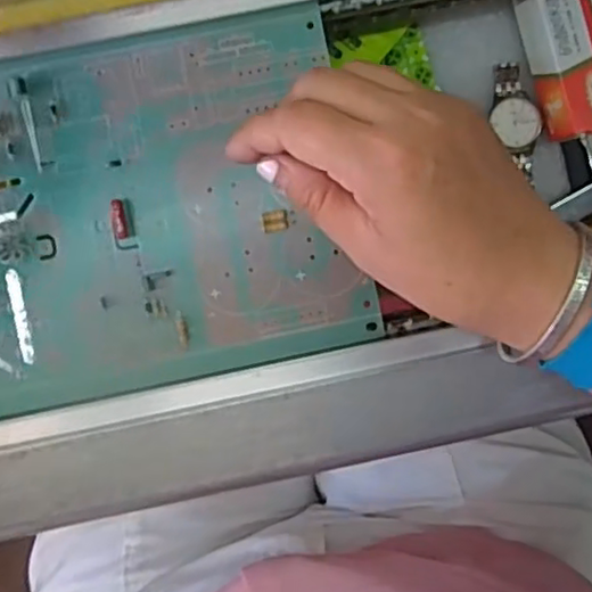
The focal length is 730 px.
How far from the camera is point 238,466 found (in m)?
0.315

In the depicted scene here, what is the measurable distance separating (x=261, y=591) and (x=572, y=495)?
0.727 feet

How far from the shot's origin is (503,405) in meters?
0.301

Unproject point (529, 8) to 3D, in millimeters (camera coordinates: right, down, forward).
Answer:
(119, -147, 346)

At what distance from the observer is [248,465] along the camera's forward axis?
31.6cm

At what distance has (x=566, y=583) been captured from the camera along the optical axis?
0.433 meters

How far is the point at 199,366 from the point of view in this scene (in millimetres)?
321

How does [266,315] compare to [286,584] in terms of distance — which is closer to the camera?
[266,315]

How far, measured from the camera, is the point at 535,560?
444mm

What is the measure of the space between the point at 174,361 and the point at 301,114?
129 mm

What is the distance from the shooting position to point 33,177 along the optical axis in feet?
1.040

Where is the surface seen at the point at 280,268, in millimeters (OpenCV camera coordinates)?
(-6, -13, 315)

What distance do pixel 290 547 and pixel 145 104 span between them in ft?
0.849

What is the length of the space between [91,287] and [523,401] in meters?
0.186

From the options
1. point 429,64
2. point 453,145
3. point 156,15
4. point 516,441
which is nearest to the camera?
point 453,145

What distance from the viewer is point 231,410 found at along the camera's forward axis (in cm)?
31.1

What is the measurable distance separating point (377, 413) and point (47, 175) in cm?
17.1

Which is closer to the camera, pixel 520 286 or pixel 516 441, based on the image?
pixel 520 286

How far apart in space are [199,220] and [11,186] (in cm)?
8.0

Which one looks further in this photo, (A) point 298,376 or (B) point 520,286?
(A) point 298,376

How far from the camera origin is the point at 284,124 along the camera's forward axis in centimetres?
24.3

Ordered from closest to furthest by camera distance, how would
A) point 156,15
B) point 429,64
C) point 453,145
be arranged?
point 453,145 < point 156,15 < point 429,64

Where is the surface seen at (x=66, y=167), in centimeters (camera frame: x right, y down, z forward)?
(-9.6, -5.5, 31.6)
